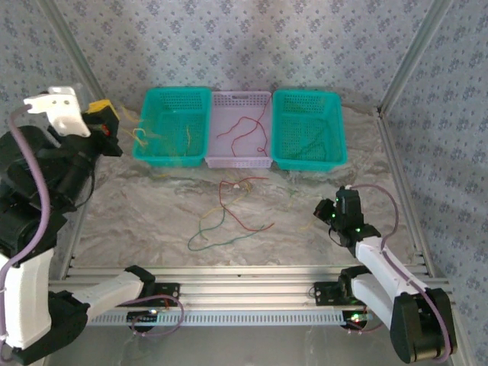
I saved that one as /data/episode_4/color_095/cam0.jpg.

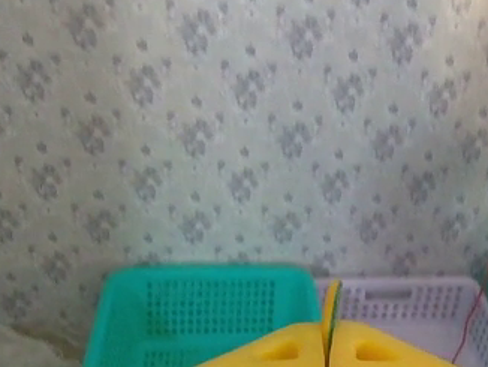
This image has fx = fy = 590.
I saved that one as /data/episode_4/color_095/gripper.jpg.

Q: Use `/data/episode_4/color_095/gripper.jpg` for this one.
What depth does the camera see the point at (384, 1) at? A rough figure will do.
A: 0.62 metres.
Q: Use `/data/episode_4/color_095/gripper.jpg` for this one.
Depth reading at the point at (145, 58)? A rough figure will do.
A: 0.65 metres.
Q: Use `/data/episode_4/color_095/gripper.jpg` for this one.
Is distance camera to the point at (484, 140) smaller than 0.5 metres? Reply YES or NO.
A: NO.
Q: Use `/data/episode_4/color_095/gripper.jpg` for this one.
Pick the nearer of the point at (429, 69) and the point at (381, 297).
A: The point at (429, 69).
